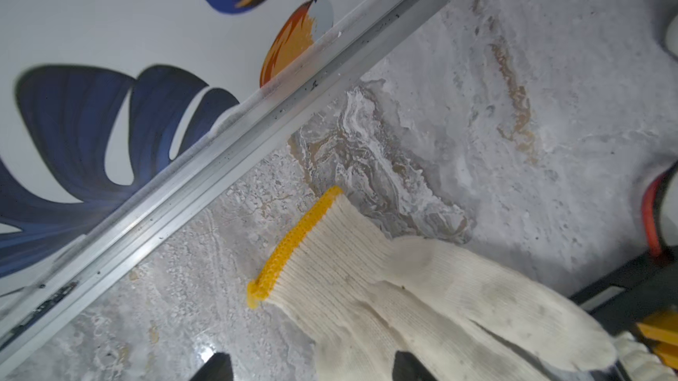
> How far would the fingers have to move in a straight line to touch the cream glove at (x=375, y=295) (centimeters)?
6 centimeters
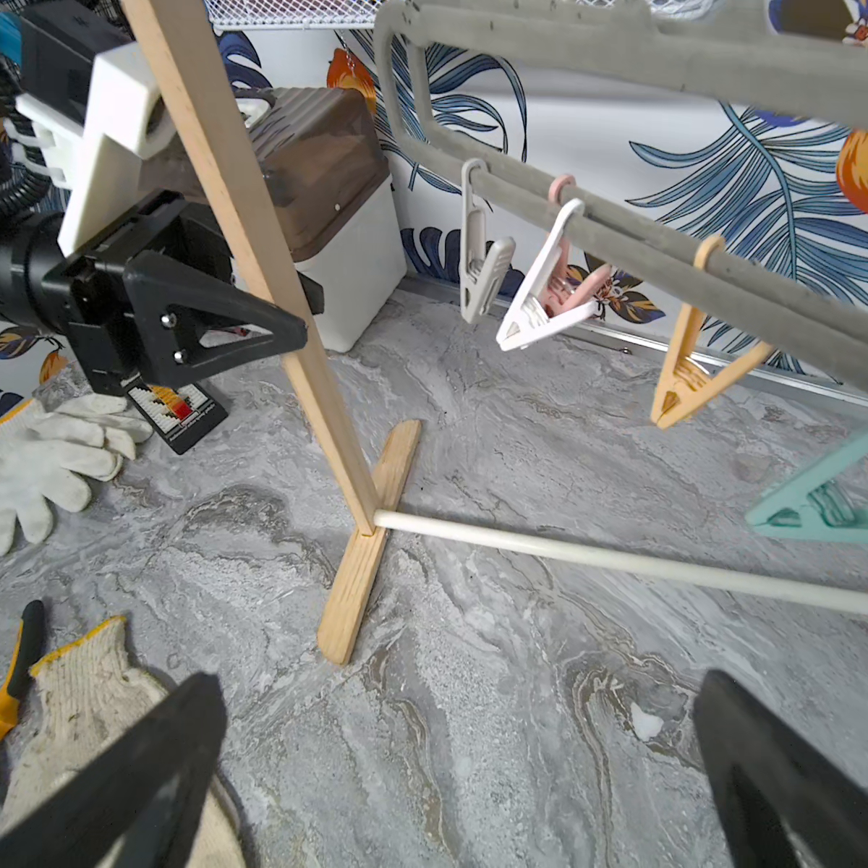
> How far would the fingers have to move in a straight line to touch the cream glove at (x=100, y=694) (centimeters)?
44 centimeters
